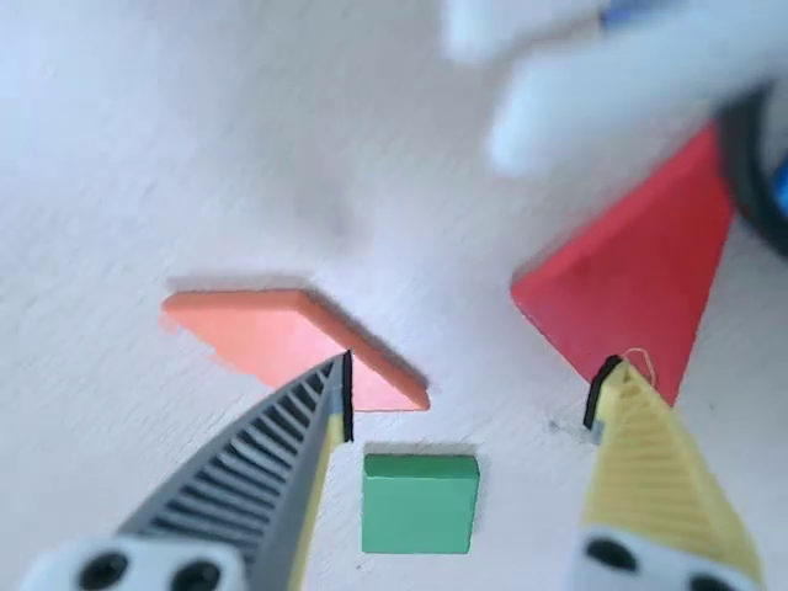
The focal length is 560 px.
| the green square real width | 3.3 centimeters. |
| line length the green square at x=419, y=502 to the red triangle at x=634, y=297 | 8.3 centimeters. |
